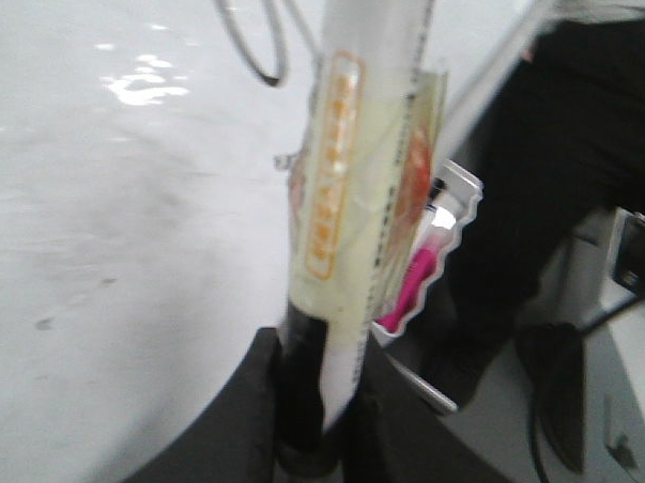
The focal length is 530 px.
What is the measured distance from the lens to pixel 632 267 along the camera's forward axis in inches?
15.89

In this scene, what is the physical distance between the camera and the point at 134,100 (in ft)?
0.485

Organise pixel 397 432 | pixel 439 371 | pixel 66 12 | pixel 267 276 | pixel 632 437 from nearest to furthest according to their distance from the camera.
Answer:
pixel 397 432, pixel 66 12, pixel 267 276, pixel 632 437, pixel 439 371

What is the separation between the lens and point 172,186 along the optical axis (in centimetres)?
15.8

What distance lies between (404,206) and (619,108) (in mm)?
897

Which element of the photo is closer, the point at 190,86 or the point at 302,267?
the point at 302,267

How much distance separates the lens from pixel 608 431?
409 millimetres

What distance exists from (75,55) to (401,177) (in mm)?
101

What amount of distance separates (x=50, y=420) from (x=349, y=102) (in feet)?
0.373

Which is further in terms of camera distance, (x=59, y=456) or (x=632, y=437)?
(x=632, y=437)

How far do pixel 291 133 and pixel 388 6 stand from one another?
0.440 feet

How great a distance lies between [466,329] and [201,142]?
986 mm

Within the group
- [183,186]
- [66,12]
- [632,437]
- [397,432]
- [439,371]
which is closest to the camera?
[397,432]

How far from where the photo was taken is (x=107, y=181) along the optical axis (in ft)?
0.467

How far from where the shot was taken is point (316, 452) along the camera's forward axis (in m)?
0.094

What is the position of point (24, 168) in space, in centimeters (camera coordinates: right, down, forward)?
(-7.2, -1.8, 12.6)

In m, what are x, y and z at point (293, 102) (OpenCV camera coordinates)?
(-0.011, -0.053, 0.200)

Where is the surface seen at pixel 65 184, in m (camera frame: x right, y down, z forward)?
(-0.065, -0.015, 0.134)

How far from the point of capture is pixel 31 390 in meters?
0.130

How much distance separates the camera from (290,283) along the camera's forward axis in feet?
0.289

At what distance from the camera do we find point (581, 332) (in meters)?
0.409

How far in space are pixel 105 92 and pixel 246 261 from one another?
7.0cm

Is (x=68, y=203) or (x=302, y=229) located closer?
(x=302, y=229)
